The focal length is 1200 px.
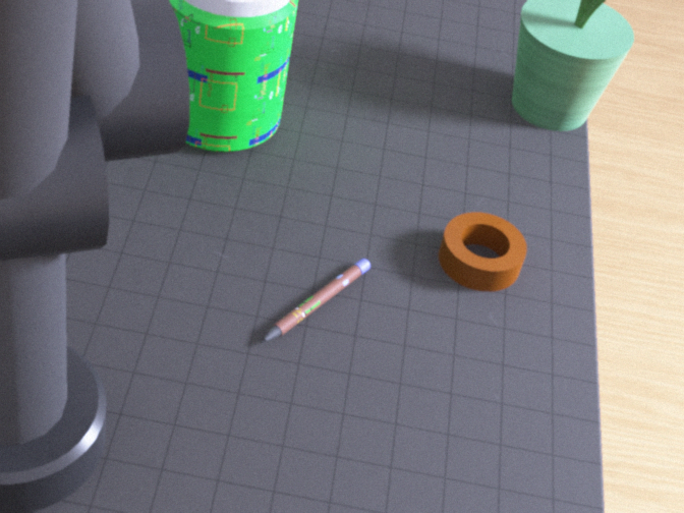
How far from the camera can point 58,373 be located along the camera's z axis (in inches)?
22.97

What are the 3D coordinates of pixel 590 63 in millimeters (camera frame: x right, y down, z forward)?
(175, -135, 850)

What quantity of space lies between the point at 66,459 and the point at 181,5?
30.8 centimetres

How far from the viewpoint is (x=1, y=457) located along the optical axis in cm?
58.8

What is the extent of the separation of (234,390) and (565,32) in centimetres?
37.1

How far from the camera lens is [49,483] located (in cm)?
59.5

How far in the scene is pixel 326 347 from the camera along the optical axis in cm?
71.8

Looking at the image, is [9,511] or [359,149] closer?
[9,511]

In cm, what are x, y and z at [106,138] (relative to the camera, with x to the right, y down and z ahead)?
(-10.4, -5.2, 53.2)

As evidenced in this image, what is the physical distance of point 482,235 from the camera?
0.797 m

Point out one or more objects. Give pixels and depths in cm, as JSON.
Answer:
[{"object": "pen", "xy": [318, 299], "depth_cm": 73.5}]

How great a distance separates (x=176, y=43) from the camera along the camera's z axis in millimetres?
530

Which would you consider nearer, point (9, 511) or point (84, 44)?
point (84, 44)

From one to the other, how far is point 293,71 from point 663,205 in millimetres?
1234

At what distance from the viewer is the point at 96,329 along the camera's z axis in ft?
2.299

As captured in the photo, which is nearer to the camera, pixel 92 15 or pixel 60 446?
pixel 92 15

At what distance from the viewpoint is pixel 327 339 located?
723 millimetres

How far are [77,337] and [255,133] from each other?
20.6 centimetres
